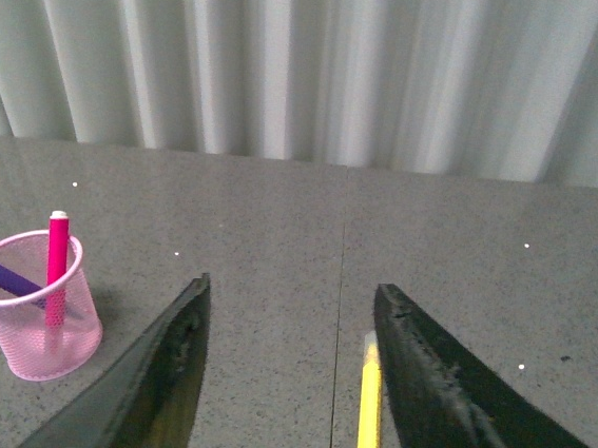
Tool tip moves 8 centimetres along its heading. Still short of the pink pen afterwards? Yes or no? Yes
How far ahead, along the approach direction, is the cup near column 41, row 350 from the gripper fingers in centimetres? A rough figure will do. 14 centimetres
Should the gripper go up or down in the onboard camera view so it's aimed squarely at the cup? Down
Which way must you shift to be aligned with the cup: left or right? Left
The pink pen: does the gripper go up or down in its camera picture to point straight at it? Down
Determine the left-right offset of the pink pen from the fingertips. Use centimetres. A rough figure will do. Left: 16 centimetres
